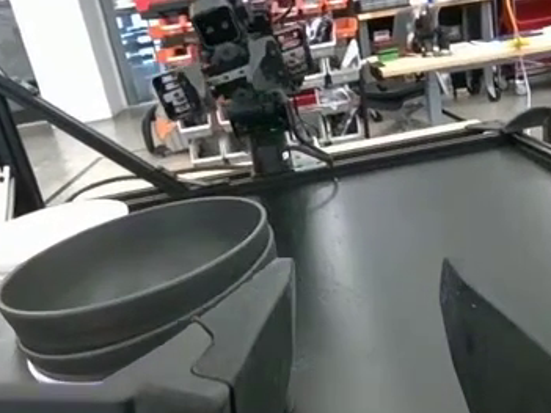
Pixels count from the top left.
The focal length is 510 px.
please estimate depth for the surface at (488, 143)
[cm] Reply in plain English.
About 75.0 cm from the camera.
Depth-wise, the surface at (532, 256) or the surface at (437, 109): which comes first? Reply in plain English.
I'd say the surface at (532, 256).
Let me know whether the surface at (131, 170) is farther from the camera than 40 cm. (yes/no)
yes
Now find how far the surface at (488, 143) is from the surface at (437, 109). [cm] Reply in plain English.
Approximately 207.9 cm.
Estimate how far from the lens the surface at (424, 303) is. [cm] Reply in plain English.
I'd say 41.0 cm.
